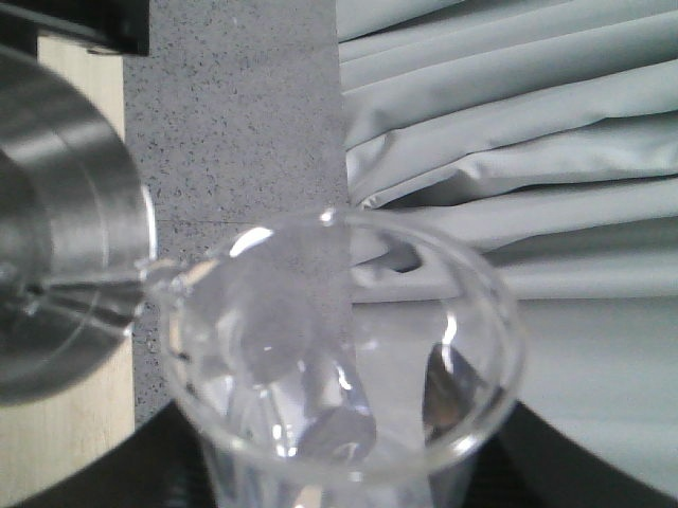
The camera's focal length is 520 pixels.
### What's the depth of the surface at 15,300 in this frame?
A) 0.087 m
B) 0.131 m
A

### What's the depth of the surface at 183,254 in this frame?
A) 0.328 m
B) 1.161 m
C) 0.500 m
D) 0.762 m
A

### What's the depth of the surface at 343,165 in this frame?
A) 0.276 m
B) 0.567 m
B

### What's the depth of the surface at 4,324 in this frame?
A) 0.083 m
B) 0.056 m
A

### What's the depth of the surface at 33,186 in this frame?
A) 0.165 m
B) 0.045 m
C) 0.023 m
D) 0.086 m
D

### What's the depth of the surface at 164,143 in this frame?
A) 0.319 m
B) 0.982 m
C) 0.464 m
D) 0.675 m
A

